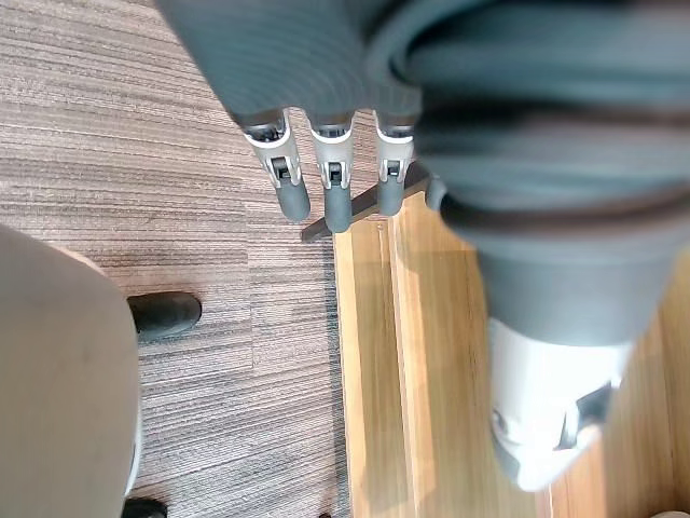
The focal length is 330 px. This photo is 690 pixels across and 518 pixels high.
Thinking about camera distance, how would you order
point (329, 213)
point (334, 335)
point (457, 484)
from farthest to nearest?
point (334, 335), point (457, 484), point (329, 213)

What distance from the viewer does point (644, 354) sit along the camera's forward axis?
0.927 feet

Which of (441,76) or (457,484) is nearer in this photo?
(441,76)

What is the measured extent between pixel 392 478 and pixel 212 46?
0.60 meters

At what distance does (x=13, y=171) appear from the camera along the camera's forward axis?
42.4 cm

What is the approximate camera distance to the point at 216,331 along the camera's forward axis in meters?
0.53

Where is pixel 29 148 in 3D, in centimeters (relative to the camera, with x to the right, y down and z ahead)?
(-44.1, -16.2, 43.3)

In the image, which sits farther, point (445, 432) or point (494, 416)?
point (445, 432)

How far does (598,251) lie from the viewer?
50mm

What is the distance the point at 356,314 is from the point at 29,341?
1.403 ft

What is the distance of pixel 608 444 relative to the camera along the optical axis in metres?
0.25

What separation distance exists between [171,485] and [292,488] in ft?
0.65

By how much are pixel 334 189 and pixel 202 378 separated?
0.48 meters

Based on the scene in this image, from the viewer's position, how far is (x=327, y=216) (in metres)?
0.17

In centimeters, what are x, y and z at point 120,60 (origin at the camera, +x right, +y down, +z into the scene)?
(-35.6, -31.3, 48.8)

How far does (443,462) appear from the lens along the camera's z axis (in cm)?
35.4

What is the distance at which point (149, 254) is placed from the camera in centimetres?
48.8
